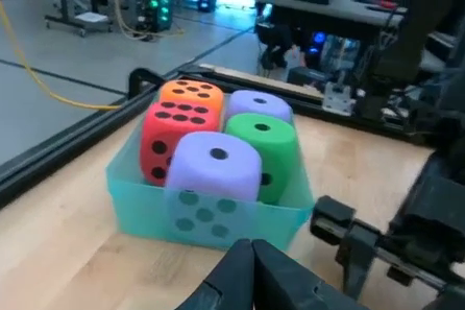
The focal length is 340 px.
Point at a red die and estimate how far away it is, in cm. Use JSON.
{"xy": [176, 118], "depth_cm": 35.9}
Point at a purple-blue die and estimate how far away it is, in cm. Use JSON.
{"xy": [248, 102], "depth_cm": 41.8}
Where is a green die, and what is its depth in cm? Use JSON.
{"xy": [269, 134], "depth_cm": 35.6}
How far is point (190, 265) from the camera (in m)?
0.299
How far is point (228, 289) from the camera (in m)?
0.071
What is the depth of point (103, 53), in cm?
341.7
